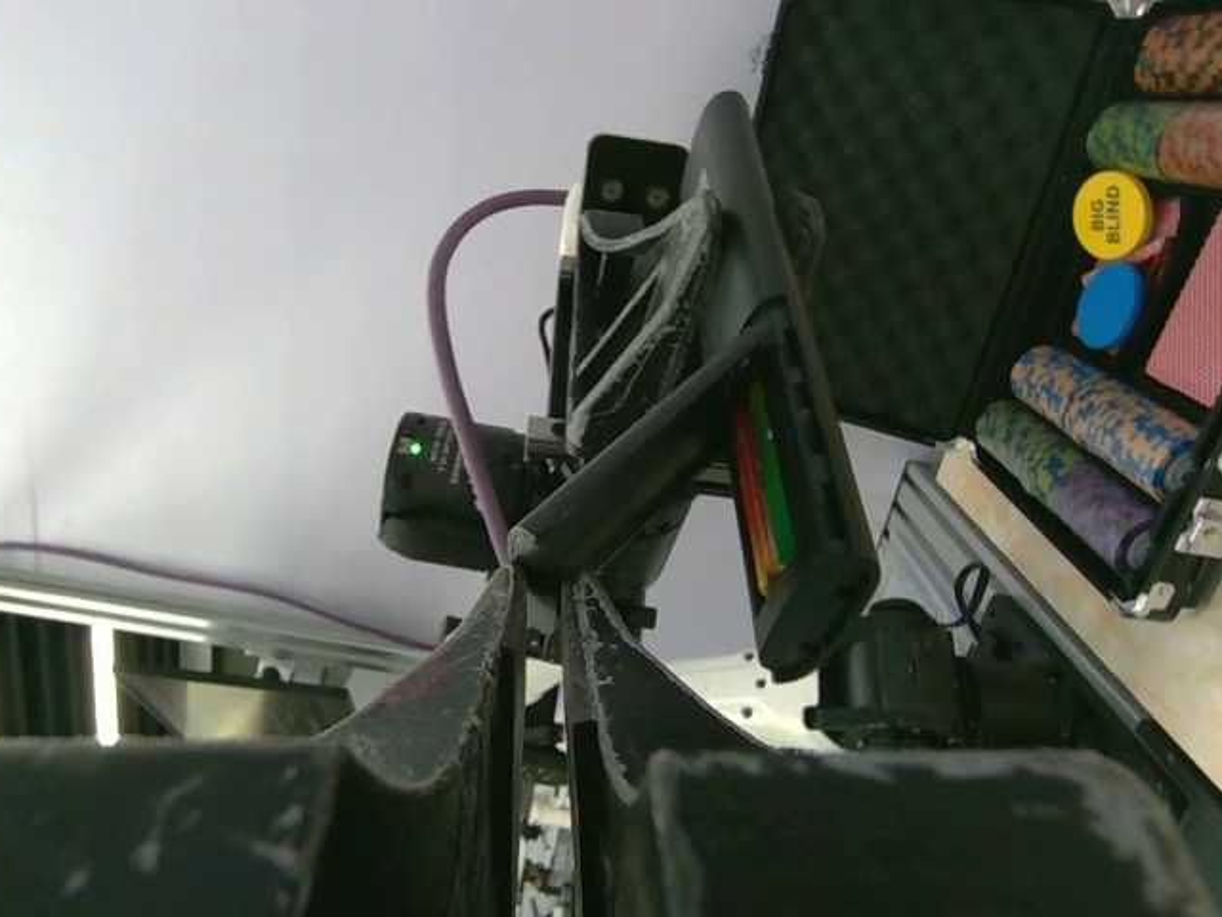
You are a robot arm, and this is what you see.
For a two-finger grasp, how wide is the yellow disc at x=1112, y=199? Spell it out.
forty-four millimetres

